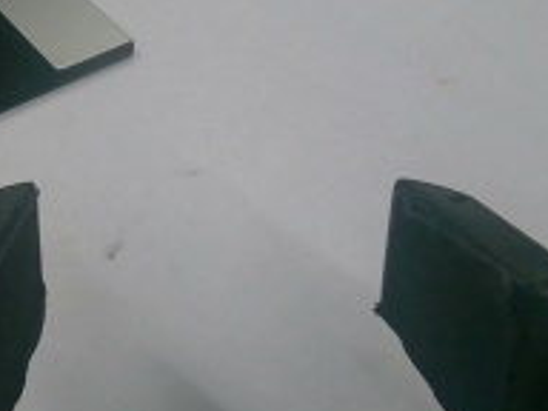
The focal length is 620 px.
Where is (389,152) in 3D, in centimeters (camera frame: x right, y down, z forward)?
(3.4, -1.6, 19.9)

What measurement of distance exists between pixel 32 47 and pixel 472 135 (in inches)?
5.70

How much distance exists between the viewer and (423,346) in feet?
0.308

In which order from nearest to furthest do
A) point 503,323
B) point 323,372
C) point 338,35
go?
1. point 503,323
2. point 323,372
3. point 338,35

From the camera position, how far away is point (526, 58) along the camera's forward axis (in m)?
0.243

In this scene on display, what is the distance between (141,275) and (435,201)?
8.3cm

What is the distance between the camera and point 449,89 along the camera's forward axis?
223 mm

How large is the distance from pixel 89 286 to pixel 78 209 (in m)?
0.024

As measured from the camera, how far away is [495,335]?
7.9 centimetres

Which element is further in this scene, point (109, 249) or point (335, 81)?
point (335, 81)

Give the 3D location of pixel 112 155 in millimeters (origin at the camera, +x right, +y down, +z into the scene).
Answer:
(-46, -14, 174)

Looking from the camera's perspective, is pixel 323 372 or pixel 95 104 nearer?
pixel 323 372

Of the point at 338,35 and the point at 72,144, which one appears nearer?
the point at 72,144

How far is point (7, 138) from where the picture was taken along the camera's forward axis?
0.169m

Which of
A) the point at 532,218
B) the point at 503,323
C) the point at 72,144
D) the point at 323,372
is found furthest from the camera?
the point at 532,218

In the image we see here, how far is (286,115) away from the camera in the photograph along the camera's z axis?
19.9cm

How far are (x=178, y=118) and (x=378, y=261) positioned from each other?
0.071 m

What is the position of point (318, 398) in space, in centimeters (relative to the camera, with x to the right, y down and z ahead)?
(0.9, 4.3, 14.6)

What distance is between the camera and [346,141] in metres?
0.198

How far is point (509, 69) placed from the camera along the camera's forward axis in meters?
0.237

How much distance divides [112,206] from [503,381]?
0.112 metres

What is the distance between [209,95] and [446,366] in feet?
0.426

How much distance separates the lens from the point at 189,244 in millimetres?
162
